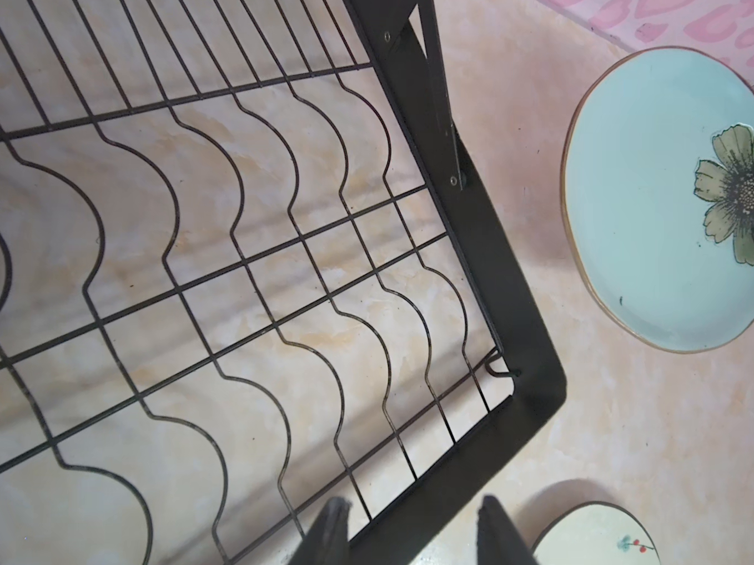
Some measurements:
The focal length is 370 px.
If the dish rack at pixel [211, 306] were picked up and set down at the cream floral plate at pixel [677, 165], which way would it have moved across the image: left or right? right
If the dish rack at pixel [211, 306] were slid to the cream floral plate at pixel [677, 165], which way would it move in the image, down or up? up
